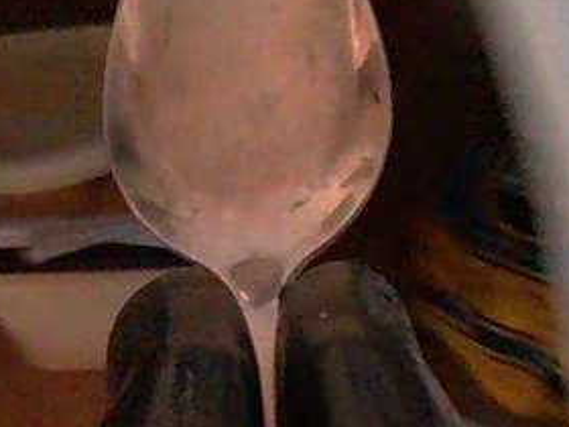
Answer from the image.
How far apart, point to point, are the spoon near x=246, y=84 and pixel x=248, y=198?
1.7 centimeters
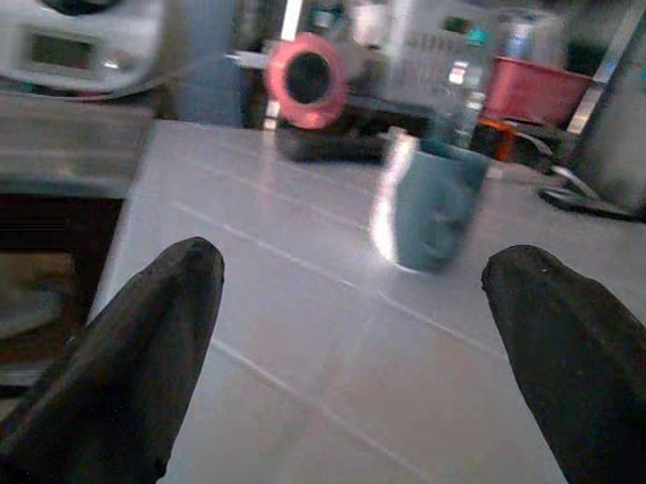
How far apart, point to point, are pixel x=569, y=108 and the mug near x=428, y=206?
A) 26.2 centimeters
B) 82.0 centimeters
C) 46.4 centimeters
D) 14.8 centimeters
B
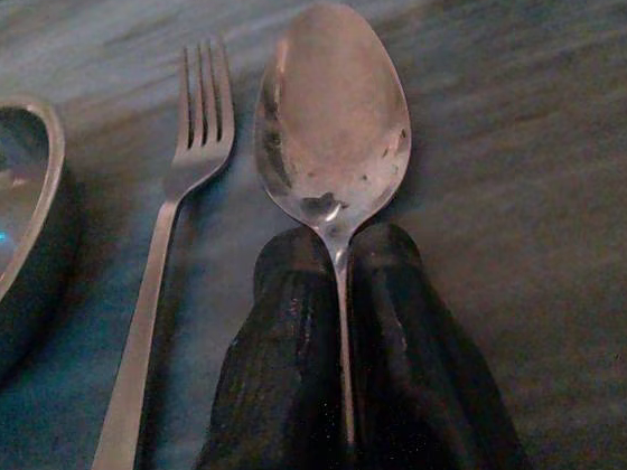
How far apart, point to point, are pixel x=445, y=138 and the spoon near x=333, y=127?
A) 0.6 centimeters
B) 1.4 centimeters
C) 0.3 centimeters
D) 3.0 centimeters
D
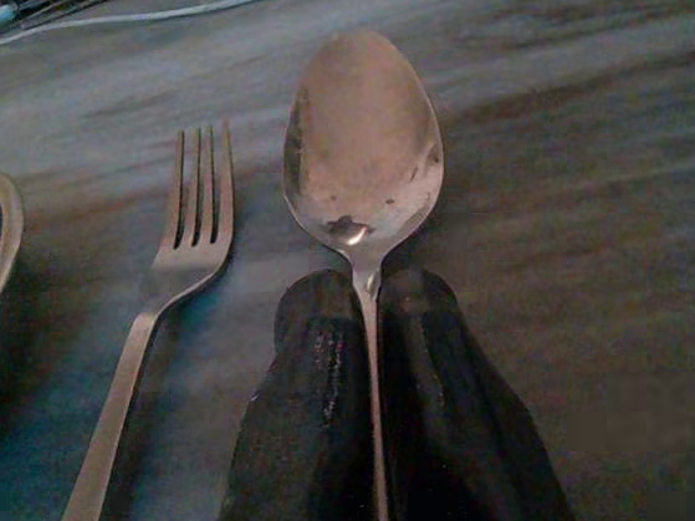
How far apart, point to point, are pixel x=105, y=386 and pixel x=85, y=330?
2.1 centimeters
